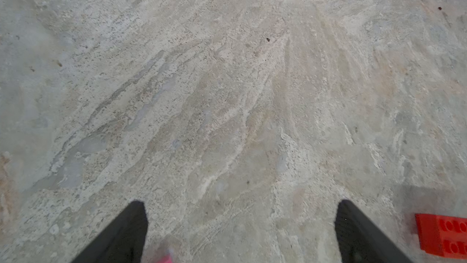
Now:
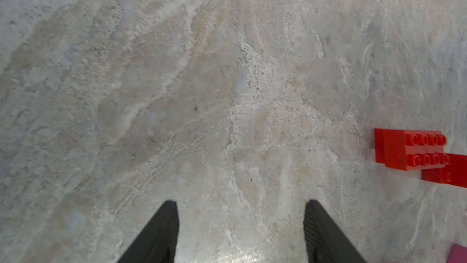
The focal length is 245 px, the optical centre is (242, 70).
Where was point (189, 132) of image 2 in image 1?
[243, 200]
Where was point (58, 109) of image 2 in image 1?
[167, 177]
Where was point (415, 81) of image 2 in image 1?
[461, 167]
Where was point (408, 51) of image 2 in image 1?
[448, 137]
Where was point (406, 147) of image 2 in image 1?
[440, 233]
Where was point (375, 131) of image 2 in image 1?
[415, 216]
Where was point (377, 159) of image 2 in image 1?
[421, 246]
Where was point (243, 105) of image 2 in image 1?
[283, 182]
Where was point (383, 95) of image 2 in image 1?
[421, 180]
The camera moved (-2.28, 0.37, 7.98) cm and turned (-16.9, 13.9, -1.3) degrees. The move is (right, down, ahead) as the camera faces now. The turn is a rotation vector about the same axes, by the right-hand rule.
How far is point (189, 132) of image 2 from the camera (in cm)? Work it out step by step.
In image 1: (243, 200)
Lens distortion: small, but non-square pixels can throw off triangulation
Estimated depth ≈ 15.5 cm
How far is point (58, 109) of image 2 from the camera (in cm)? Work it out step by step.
In image 1: (167, 177)
Lens distortion: small, but non-square pixels can throw off triangulation
Estimated depth ≈ 12.6 cm
